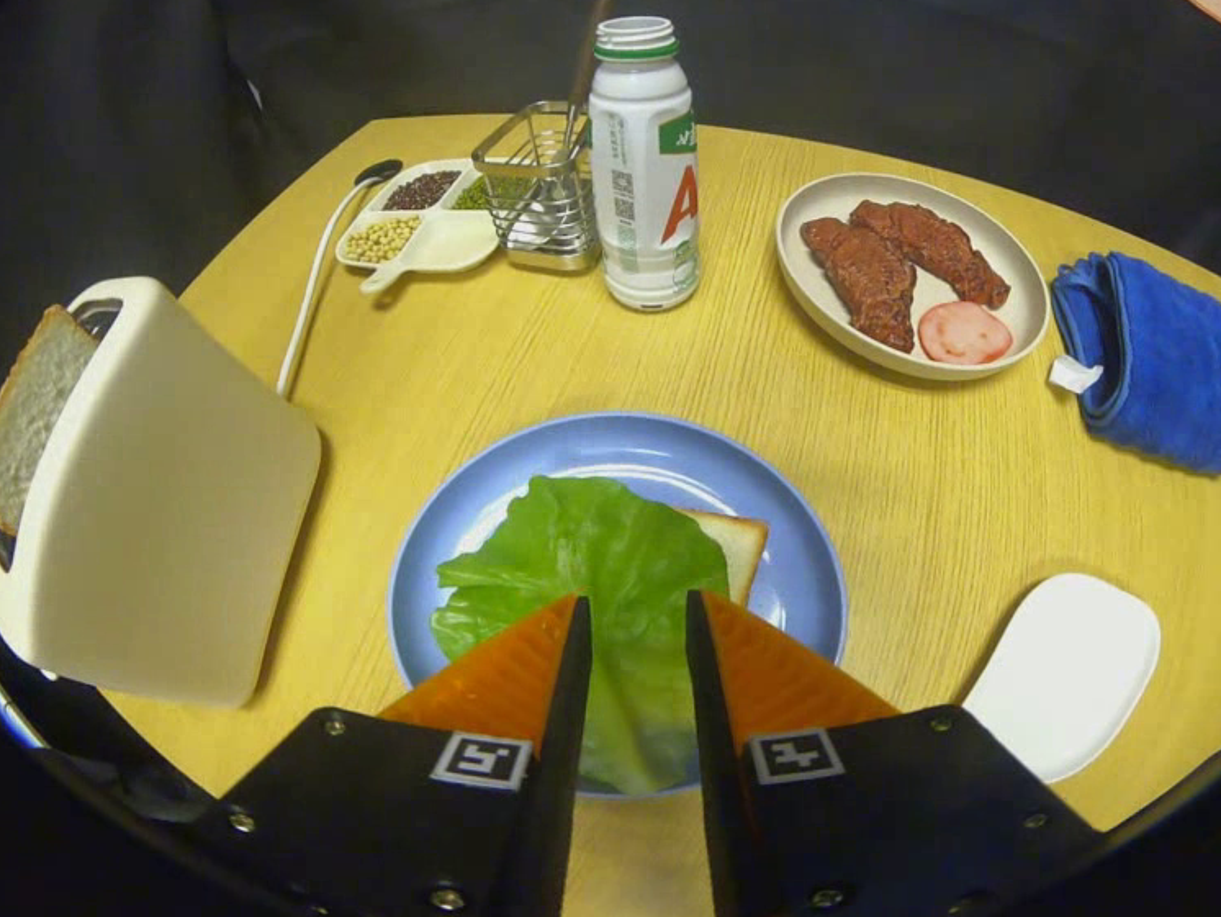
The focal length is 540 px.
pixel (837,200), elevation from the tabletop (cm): 2.0
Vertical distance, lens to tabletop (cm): 26.2
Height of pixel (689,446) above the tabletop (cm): 2.5
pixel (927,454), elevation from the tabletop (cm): 0.0
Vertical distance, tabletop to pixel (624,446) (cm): 2.0
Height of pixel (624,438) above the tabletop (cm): 2.4
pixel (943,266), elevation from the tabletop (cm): 2.3
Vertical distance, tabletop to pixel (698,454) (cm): 2.3
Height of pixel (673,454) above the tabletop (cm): 1.9
